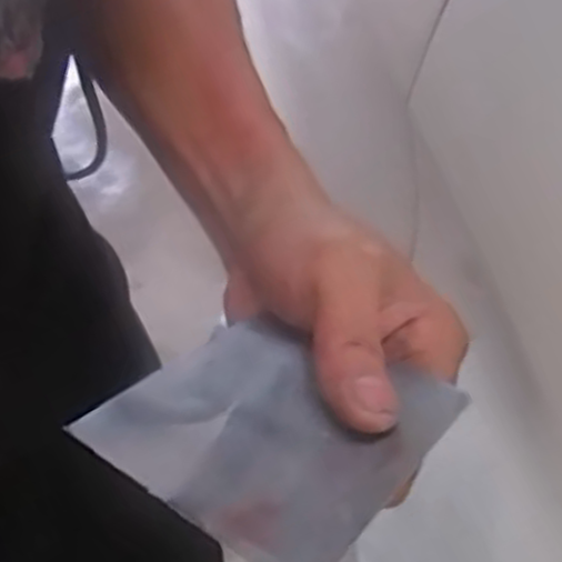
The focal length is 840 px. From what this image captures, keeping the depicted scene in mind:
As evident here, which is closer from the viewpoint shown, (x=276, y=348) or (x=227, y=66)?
(x=276, y=348)

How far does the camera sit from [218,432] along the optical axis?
278 mm

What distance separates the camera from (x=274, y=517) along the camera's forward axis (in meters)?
0.238

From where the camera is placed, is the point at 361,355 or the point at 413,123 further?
the point at 413,123

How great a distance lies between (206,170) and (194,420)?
0.424ft

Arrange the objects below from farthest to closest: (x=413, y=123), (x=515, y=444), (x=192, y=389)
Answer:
1. (x=413, y=123)
2. (x=515, y=444)
3. (x=192, y=389)

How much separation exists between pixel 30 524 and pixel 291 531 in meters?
0.372

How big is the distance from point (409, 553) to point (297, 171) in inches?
7.90

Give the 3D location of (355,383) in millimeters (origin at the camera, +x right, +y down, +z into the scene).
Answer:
(24, 32, 263)

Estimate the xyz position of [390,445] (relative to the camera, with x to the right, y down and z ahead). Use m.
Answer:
(0.034, 0.051, 0.256)

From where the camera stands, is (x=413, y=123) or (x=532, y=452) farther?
(x=413, y=123)

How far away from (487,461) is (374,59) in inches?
9.84

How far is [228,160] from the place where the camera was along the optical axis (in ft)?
1.197

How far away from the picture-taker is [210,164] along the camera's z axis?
37.1 cm

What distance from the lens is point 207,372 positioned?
31.0 cm

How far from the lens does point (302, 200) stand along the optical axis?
13.15 inches

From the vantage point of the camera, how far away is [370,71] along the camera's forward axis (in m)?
0.499

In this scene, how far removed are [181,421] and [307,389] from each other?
4.5 centimetres

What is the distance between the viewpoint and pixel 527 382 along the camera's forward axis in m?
0.335

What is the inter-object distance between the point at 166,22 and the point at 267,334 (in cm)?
17.1

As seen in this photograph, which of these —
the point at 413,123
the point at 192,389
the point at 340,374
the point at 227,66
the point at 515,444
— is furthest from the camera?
the point at 413,123

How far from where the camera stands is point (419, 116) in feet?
1.410

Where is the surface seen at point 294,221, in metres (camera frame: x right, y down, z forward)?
(0.005, -0.022, 0.318)
